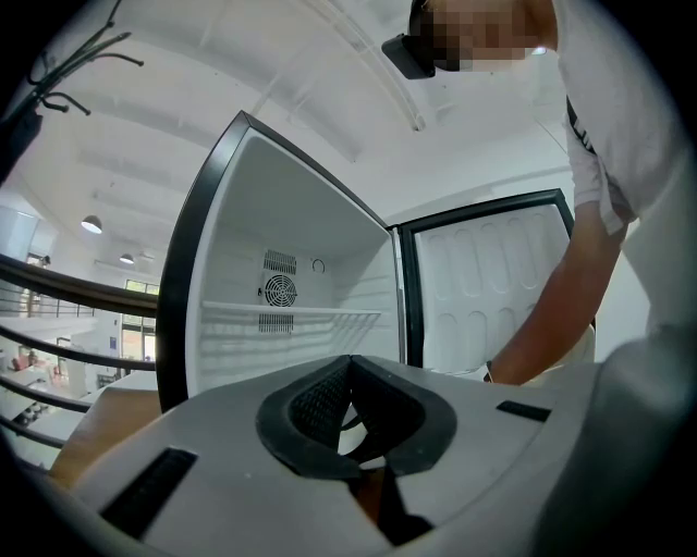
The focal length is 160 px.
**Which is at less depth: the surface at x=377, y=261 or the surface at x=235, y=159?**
The surface at x=235, y=159.

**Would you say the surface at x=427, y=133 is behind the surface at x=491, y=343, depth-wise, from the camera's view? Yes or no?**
Yes.

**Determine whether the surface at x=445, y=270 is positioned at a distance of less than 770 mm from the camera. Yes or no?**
Yes.

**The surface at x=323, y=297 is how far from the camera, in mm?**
492 mm.

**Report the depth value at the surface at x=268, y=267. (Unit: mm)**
366 mm.

